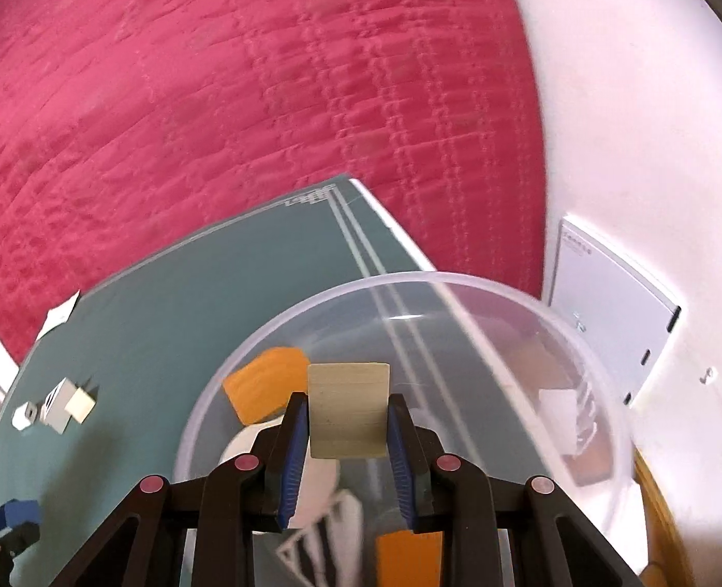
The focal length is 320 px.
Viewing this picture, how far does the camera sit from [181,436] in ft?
0.62

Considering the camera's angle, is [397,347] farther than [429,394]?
Yes

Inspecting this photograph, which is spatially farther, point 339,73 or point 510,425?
point 339,73

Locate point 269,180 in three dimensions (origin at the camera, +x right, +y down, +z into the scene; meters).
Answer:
(-0.171, -0.217, 0.568)

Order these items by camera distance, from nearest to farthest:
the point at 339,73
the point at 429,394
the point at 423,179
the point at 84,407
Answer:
the point at 429,394, the point at 84,407, the point at 339,73, the point at 423,179

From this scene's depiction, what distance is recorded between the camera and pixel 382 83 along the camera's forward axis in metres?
0.51

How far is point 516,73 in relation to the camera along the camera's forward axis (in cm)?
52.8

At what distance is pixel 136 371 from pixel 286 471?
0.28m

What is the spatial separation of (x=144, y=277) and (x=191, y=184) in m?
0.20

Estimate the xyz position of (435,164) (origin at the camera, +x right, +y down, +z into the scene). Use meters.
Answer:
(0.155, -0.268, 0.614)

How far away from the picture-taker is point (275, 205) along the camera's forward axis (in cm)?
52.3

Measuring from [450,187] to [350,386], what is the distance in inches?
24.69

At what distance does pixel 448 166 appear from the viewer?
62.2 centimetres

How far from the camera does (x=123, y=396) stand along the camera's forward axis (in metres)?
0.23

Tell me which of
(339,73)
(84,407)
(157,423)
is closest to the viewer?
(157,423)

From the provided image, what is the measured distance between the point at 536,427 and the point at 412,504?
0.11m

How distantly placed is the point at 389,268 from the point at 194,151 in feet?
1.54

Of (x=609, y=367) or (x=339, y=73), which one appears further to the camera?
(x=609, y=367)

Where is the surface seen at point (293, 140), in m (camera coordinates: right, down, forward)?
(-0.121, -0.288, 0.540)

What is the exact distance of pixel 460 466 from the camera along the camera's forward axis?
0.236 feet

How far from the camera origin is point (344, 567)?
8.6 centimetres

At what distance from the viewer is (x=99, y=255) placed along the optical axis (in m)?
0.53

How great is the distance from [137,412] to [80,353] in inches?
9.42
